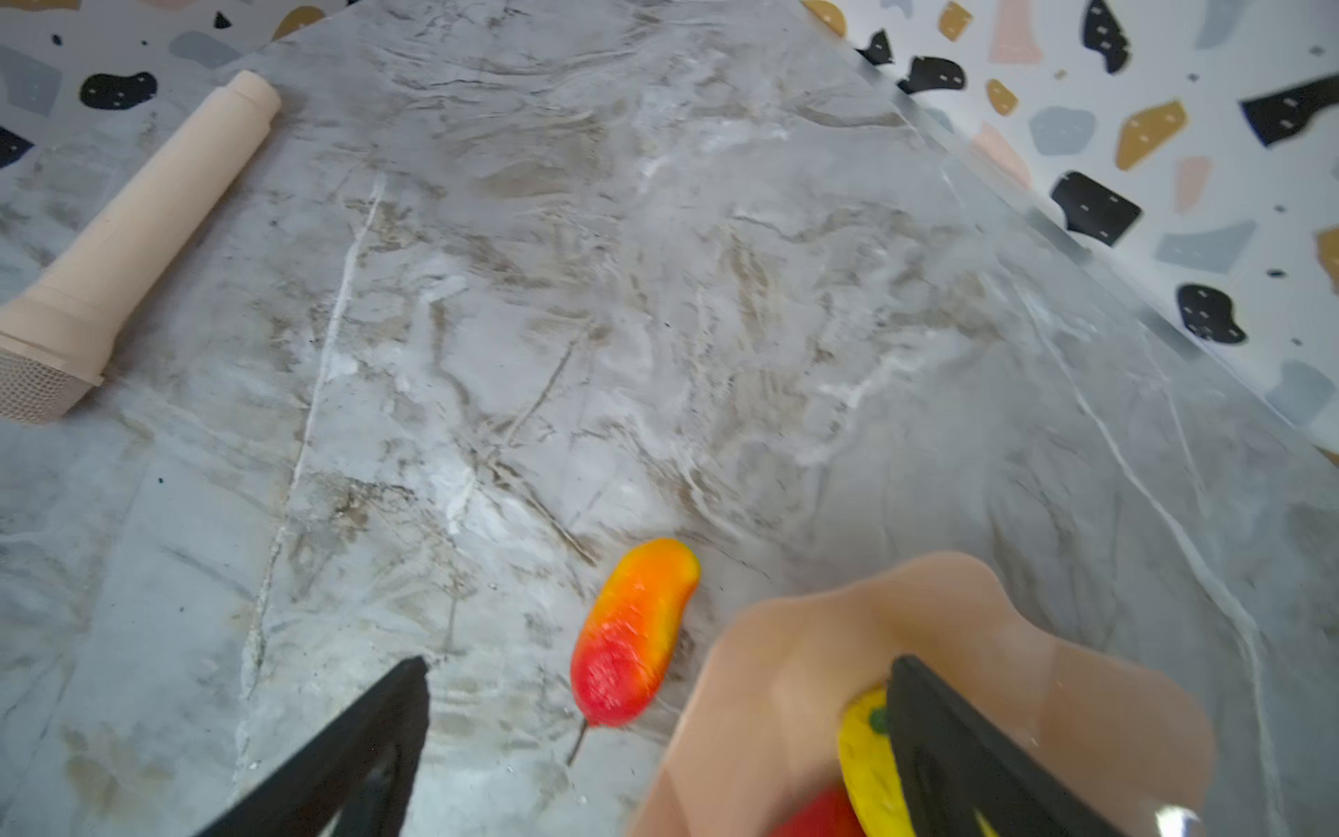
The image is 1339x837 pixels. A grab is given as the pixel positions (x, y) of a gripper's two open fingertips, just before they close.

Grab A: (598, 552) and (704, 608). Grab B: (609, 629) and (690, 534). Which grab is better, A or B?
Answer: A

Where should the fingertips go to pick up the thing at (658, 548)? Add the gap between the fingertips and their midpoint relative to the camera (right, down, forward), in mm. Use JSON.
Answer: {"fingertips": [[577, 591], [691, 655]], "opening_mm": 63, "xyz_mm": [-12, 97, 233]}

